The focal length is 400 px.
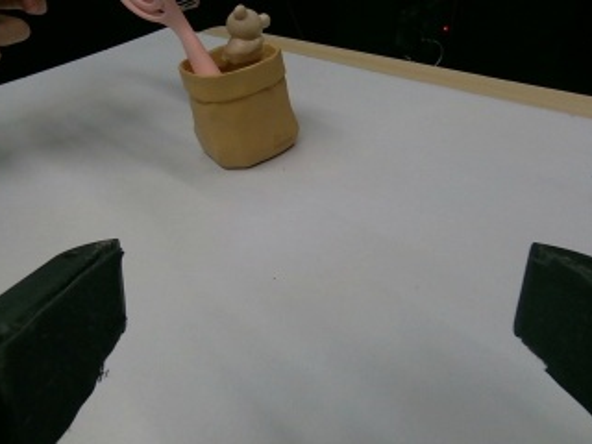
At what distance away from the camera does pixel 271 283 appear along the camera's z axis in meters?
0.228

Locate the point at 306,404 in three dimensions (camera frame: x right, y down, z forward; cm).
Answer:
(0.4, 8.0, 17.5)

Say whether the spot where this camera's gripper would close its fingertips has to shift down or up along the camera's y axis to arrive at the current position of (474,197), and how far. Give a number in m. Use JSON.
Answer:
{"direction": "up", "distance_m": 0.023}

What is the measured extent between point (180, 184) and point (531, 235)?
0.241 metres

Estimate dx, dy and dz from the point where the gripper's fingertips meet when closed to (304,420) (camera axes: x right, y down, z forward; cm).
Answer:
(0.0, 7.8, 5.8)

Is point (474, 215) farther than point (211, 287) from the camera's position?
Yes

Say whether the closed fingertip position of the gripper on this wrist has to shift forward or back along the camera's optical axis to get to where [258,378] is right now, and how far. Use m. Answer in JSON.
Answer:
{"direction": "forward", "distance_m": 0.074}

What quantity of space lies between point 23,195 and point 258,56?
222mm

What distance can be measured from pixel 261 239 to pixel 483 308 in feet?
0.429

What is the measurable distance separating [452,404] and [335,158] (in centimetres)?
20.0

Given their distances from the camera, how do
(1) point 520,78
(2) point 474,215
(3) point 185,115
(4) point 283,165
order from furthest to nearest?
1. (1) point 520,78
2. (3) point 185,115
3. (4) point 283,165
4. (2) point 474,215

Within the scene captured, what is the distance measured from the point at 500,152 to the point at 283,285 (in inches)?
7.88

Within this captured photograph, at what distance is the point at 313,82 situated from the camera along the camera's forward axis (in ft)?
1.430

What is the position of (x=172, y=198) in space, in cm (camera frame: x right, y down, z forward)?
(-9.2, -1.7, 29.7)

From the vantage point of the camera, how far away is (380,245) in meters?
0.244

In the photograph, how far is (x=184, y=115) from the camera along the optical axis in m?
0.402

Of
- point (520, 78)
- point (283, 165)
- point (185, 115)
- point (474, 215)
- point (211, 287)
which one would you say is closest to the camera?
point (211, 287)

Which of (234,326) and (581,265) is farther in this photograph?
(234,326)

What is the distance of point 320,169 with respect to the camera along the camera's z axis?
0.311 metres

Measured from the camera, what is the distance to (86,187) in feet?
1.047

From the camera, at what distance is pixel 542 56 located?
1.254 metres

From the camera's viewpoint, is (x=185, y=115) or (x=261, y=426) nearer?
(x=261, y=426)

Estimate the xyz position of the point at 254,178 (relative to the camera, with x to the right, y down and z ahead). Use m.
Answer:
(-0.032, -0.033, 0.308)

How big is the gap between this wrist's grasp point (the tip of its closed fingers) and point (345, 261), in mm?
127

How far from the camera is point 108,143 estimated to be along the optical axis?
1.220 ft

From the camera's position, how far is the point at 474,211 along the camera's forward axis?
0.260 metres

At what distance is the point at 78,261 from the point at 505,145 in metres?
0.320
